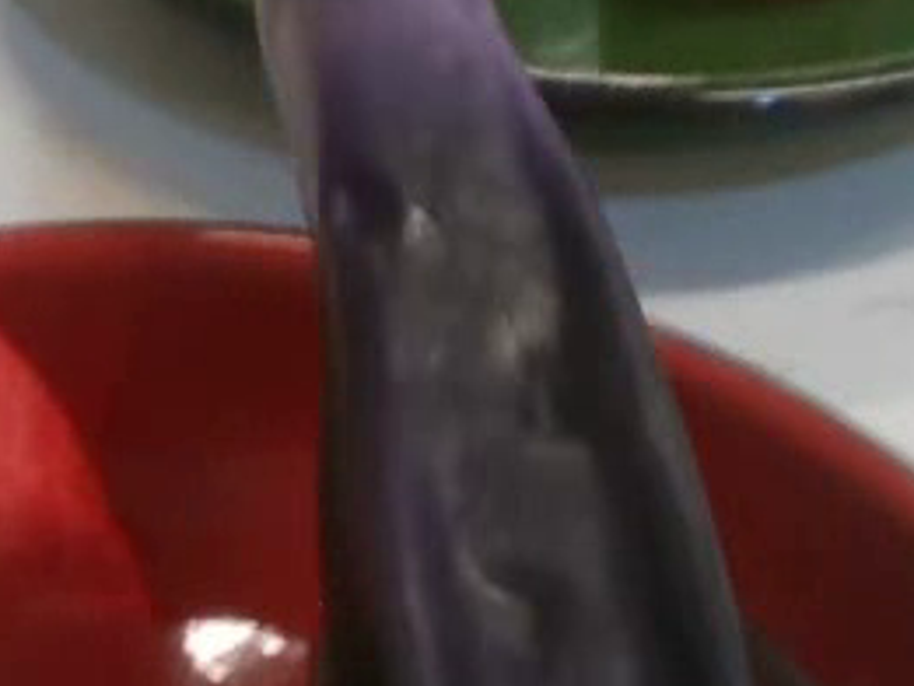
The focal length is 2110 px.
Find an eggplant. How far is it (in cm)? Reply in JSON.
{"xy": [537, 600], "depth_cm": 16.3}
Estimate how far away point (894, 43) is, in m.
0.376
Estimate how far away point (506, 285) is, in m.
0.179
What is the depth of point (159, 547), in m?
0.286
